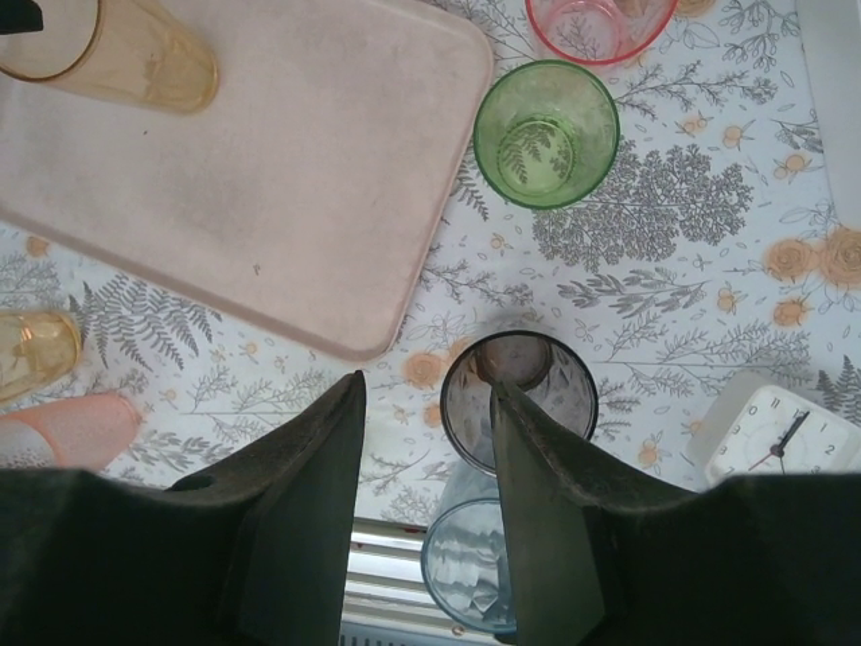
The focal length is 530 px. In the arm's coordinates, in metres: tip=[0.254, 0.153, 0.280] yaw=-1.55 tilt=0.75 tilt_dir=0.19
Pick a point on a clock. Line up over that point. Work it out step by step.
Clock: at (787, 438)
Spot straight below the gripper: (484, 301)
Error right in the image: about 0.215 m
Error up in the image: about -0.089 m
Image right, in the arm's axes = (cos(yaw), sin(yaw)) = (cos(-1.55), sin(-1.55)) = (0.021, -1.000)
Image up, in the arm's axes = (-sin(yaw), cos(yaw)) = (1.000, 0.021)
Move = error right * image right + error up * image up = 0.215 * (0.021, -1.000) + (-0.089) * (1.000, 0.021) = (-0.084, -0.217) m
New position = tip + move = (0.254, 0.153) + (-0.084, -0.217) = (0.170, -0.064) m
Distance to move = sqrt((-0.084)^2 + (-0.217)^2) = 0.233 m
Lined up already (within 0.02 m)? 0.233 >= 0.02, so no
